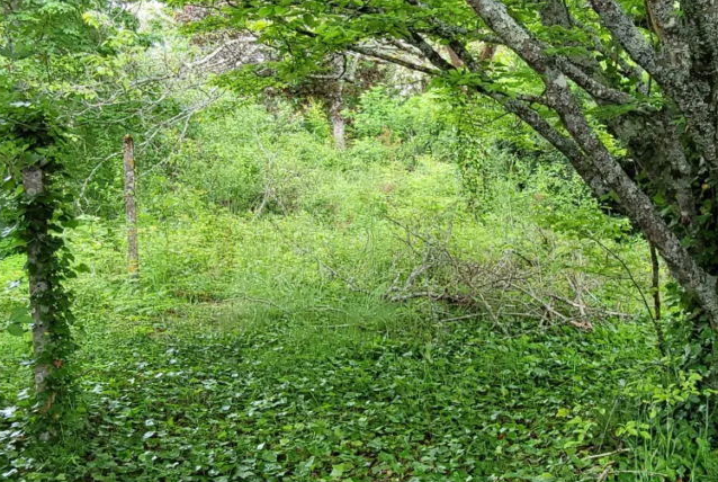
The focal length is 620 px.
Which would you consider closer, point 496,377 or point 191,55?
point 496,377

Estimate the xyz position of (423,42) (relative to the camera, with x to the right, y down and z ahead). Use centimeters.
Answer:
(41, -122, 385)

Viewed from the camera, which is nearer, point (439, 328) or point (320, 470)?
point (320, 470)

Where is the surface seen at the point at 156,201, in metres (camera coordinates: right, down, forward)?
(-2.97, -0.58, 9.43)

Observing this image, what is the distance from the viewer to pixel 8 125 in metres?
3.74

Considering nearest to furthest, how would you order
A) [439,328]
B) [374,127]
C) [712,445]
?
[712,445] → [439,328] → [374,127]

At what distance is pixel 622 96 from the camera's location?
10.1ft

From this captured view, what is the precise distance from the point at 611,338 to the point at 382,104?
10.4 meters

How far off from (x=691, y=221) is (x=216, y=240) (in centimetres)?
613

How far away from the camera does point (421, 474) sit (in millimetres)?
3308

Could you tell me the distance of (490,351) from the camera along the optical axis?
198 inches

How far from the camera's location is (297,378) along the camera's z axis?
479 cm

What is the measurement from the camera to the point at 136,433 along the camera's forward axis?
3.97 metres

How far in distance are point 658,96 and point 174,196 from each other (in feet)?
24.6

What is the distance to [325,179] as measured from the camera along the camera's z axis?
11.4 meters

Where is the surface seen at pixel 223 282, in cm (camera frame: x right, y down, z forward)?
(-157, 49, 740)

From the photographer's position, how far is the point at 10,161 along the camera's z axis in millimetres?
3242

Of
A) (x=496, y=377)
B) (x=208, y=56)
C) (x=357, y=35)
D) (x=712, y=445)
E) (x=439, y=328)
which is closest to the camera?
(x=712, y=445)

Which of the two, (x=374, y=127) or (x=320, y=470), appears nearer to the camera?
(x=320, y=470)

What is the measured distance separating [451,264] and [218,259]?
316 centimetres

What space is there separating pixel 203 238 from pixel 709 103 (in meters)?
6.55

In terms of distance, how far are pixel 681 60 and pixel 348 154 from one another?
1073 cm

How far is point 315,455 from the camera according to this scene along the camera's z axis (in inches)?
142
